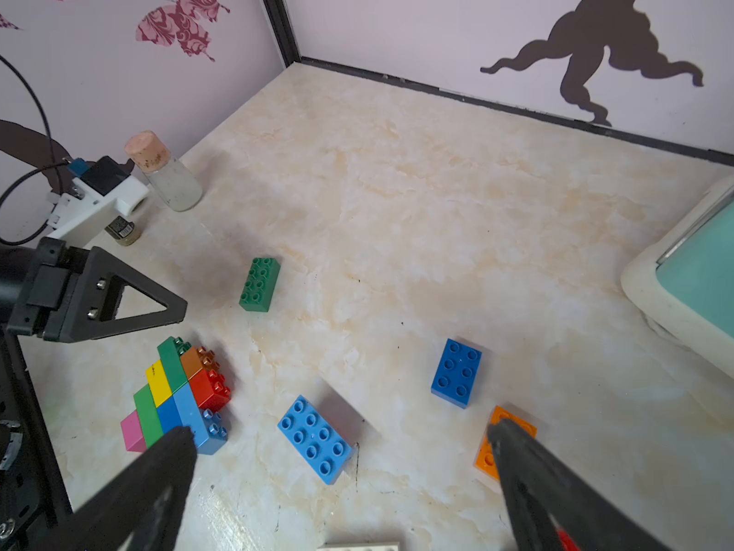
### Turn this picture through a half turn: is the orange brick at (483, 463) then on the right or left of it?
Left

### To keep clear of the blue six-stud brick at (459, 362), should the operator jog the gripper to the right or left, as seen in the camera image?
Left

